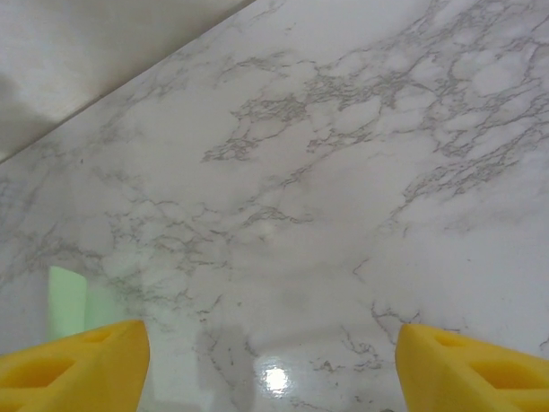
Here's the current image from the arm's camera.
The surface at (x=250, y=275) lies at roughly 0.284 meters from the camera.
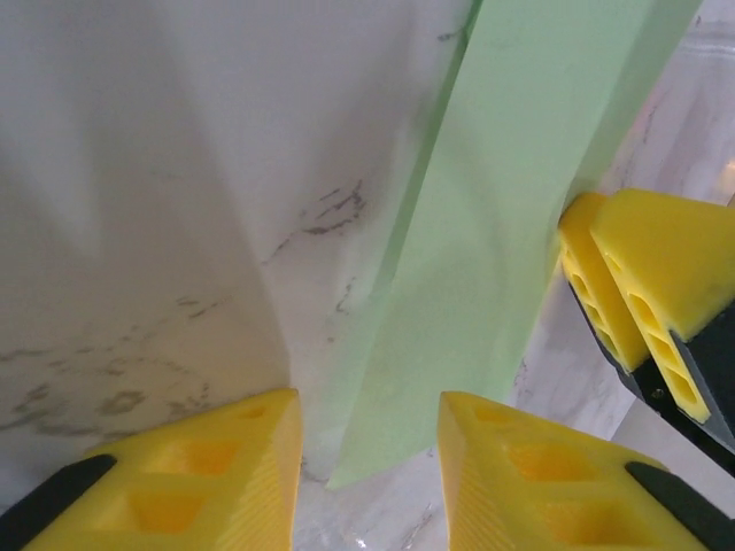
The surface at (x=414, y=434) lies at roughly 0.140 meters from the camera.
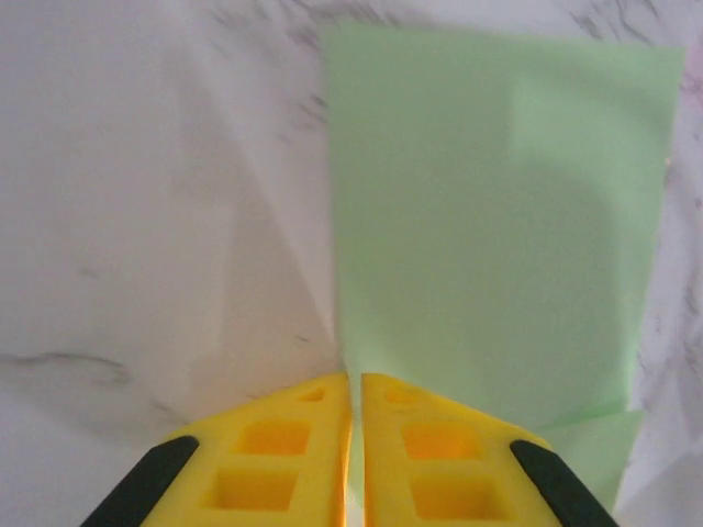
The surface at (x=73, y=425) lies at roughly 0.071 meters from the camera.
